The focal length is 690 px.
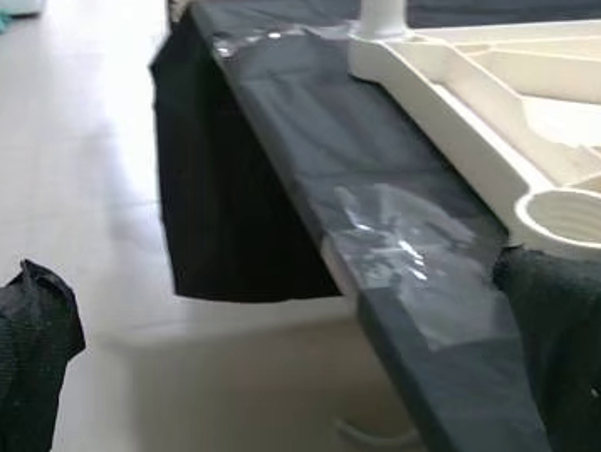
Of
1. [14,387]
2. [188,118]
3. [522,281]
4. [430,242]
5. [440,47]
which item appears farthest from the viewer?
[188,118]

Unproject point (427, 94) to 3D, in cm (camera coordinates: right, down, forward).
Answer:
(9.2, -9.6, 50.7)

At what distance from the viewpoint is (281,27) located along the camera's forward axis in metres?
0.75

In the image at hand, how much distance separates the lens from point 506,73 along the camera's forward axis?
56.0 cm

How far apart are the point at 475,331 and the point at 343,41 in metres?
0.46

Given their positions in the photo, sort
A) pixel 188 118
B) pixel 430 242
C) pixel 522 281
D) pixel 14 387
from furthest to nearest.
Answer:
pixel 188 118 > pixel 430 242 > pixel 522 281 > pixel 14 387

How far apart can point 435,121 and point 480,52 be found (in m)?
0.11

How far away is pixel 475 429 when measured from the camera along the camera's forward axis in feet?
0.85

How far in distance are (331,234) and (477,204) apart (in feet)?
0.30

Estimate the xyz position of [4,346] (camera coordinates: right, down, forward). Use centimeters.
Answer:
(-3.4, 1.4, 7.7)

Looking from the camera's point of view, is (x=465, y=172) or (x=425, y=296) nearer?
(x=425, y=296)

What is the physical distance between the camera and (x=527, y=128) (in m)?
0.45

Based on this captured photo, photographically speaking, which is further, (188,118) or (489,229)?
(188,118)

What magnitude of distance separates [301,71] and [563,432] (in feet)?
1.85

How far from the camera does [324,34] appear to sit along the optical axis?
721 mm

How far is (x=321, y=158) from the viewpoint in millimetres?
466

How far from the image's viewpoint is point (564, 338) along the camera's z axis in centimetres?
8.9

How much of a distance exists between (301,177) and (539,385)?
0.36 meters

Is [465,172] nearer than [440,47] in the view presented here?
Yes

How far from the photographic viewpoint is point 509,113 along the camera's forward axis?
47.8 cm

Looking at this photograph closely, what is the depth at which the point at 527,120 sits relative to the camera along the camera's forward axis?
0.46m

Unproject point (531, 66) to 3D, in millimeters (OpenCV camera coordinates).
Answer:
(182, -126, 555)

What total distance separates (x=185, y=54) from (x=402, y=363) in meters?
0.70
